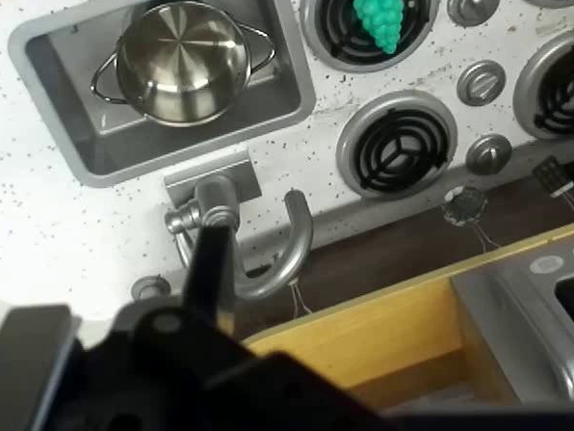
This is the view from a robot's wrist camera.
### Which half of the photo, left or right, would you crop off to keep the pot at pixel column 182, row 62?
Right.

### To get the pot at pixel column 182, row 62 more centred, should the arm rotate the camera a bit left?
Yes.

